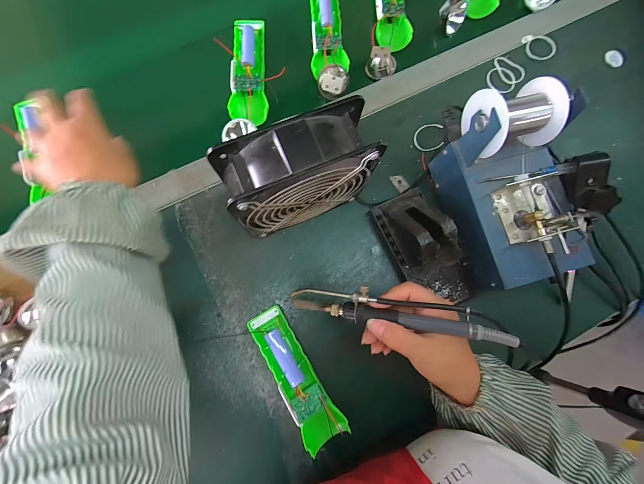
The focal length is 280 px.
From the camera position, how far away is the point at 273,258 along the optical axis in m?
0.36

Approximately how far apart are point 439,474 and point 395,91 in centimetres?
44.7

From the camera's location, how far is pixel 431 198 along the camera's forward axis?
15.47 inches

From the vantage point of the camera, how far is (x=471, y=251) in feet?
1.14

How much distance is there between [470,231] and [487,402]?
7.09 inches

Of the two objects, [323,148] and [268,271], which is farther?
[268,271]

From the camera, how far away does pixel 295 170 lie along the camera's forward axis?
229 millimetres

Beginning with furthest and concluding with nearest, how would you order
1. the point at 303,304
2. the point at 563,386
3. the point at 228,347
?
the point at 563,386 > the point at 228,347 > the point at 303,304

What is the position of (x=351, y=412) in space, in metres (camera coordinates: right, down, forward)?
(0.035, 0.202, 0.339)

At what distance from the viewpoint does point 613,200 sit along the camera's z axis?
29.7 centimetres

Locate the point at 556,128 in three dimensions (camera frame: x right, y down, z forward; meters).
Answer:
(0.231, -0.112, 0.282)

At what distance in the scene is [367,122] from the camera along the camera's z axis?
40.5 centimetres

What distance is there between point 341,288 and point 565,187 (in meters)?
0.28

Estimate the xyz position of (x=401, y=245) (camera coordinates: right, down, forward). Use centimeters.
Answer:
(9.9, 0.4, 35.4)

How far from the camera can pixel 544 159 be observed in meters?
0.34

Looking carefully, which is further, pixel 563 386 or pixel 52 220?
pixel 563 386

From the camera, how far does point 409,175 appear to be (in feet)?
1.30

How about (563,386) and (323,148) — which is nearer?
(323,148)

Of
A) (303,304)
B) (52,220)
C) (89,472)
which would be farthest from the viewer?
(303,304)

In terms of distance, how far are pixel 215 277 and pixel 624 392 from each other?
804mm

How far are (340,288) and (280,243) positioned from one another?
0.320 ft

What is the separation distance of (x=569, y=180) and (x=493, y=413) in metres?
0.26

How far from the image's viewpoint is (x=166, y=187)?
36.7 centimetres
